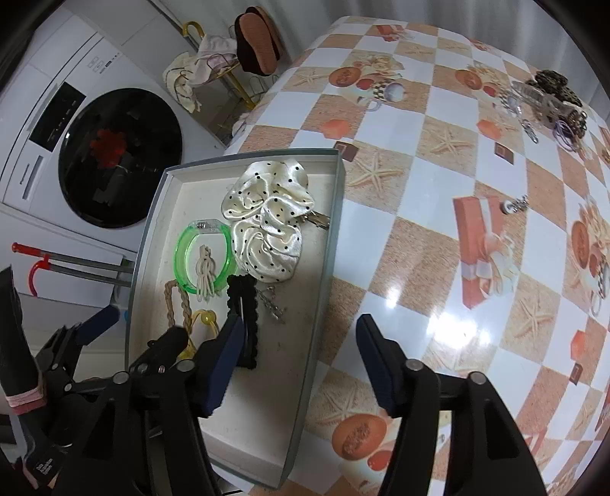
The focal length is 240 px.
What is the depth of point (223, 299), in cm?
20.8
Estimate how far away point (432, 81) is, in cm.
19.5
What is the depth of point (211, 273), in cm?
20.9
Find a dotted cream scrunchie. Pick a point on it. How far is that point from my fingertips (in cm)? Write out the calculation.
Where the fingertips would meet: at (300, 325), depth ≈ 12.9 cm
Dotted cream scrunchie: at (263, 205), depth ≈ 16.2 cm
Forward = object depth − fingertip depth = 16.2 − 12.9 = 3.3 cm
Right of the fingertips ≈ -2.6 cm
Down from the fingertips ≈ -7.5 cm
Distance = √(forward² + right² + down²) = √(3.3² + (-2.6)² + (-7.5)²) = 8.6 cm
